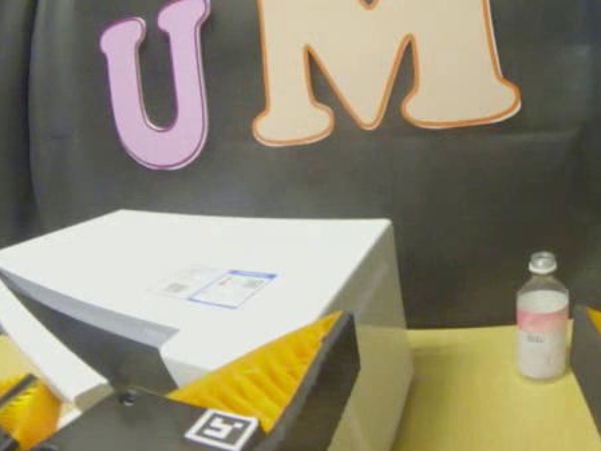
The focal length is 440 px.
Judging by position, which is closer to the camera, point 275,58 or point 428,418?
point 428,418

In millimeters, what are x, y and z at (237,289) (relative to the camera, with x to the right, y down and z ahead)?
(-49, 55, 319)

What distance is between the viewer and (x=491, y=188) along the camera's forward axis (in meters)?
0.482

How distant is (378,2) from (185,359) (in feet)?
1.572

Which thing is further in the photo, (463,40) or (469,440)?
(463,40)

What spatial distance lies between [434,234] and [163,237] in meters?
0.332

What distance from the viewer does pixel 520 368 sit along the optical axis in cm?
43.1

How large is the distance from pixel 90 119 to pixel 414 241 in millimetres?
645

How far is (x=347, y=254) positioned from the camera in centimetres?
36.4

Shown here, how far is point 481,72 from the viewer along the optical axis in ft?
1.428

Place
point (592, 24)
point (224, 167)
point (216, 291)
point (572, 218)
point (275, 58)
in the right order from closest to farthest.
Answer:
point (216, 291) < point (592, 24) < point (572, 218) < point (275, 58) < point (224, 167)

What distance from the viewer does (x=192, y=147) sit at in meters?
0.648

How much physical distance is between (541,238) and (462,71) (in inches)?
10.33

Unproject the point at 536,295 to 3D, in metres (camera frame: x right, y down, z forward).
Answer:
(0.237, 0.093, 0.399)

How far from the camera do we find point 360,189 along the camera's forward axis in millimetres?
551

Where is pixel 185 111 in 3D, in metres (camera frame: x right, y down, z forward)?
(-0.188, -0.183, 0.633)

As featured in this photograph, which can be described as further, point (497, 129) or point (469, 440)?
point (497, 129)

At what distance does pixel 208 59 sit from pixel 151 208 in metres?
0.301

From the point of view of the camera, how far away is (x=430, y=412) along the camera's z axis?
0.424 meters

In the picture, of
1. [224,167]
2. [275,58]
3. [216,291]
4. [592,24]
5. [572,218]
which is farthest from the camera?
[224,167]

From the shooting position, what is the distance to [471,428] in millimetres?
381

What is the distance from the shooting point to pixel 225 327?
26.6cm

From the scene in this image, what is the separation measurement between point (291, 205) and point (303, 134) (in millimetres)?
114
